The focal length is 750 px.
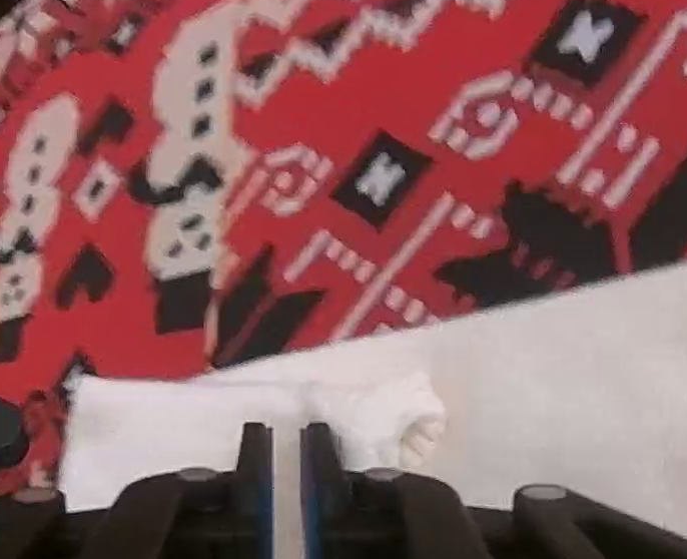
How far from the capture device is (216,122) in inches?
11.07

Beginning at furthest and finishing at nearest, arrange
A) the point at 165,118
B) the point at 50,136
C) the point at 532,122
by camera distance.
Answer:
the point at 50,136
the point at 165,118
the point at 532,122

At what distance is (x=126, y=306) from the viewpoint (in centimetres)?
28.3

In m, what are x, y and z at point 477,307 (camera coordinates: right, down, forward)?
(0.035, 0.007, 0.192)

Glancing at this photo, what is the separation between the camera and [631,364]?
14.7 centimetres

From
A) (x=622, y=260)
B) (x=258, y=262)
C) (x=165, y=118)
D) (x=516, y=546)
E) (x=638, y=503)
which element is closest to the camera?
(x=516, y=546)

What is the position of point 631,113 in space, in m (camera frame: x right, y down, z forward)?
(0.074, -0.042, 0.178)

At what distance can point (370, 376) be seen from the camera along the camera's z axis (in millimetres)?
189

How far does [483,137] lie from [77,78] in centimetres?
25.1

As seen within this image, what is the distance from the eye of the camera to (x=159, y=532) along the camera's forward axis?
0.082 m

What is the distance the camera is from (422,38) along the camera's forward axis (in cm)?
22.9

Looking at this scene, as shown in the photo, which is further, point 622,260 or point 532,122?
point 532,122

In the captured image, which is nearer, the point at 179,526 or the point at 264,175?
the point at 179,526

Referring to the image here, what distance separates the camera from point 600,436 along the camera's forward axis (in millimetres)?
146

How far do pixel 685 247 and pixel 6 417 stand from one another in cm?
20.5

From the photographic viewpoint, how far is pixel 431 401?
17.3 cm

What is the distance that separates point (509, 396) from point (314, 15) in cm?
16.7

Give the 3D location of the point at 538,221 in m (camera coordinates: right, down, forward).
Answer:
(0.050, -0.015, 0.187)

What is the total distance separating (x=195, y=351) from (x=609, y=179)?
148 millimetres

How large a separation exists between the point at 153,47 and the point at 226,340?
0.161 metres

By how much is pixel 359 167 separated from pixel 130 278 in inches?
4.39

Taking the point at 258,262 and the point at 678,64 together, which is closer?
the point at 678,64

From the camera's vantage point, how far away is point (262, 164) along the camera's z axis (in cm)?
25.9
